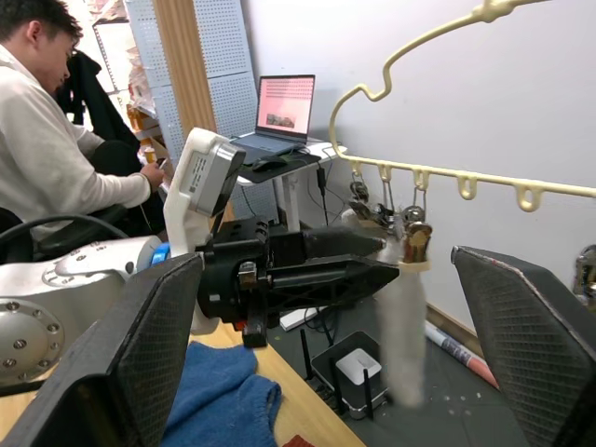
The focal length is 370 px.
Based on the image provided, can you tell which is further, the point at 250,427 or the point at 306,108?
the point at 306,108

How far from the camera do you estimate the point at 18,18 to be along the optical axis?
2.922 ft

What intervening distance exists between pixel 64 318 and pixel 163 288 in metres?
0.166

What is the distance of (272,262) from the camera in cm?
21.5

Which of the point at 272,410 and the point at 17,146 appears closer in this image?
the point at 272,410

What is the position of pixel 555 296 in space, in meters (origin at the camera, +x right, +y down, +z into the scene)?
(0.050, 0.014, 0.070)

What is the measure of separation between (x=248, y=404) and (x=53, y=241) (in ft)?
2.616

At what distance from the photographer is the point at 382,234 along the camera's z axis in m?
0.225

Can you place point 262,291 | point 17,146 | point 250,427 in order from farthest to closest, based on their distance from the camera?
1. point 17,146
2. point 250,427
3. point 262,291

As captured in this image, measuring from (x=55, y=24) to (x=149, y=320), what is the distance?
1179 mm

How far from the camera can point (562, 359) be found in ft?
0.208

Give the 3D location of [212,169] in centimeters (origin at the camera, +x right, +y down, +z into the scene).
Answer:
(-4.5, -2.7, 18.9)

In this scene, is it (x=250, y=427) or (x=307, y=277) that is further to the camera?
(x=250, y=427)

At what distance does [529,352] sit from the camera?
72 mm

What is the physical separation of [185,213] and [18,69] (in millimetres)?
1002

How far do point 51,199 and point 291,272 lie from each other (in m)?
0.961

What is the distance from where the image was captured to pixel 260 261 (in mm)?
193

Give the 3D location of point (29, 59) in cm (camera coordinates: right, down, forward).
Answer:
(-69.3, -41.9, 92.2)

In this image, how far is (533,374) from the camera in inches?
2.78

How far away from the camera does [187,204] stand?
192 mm

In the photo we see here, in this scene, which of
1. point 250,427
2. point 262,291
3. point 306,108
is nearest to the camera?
point 262,291

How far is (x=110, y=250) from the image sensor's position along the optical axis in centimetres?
21.8

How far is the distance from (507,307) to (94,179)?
1.057 m
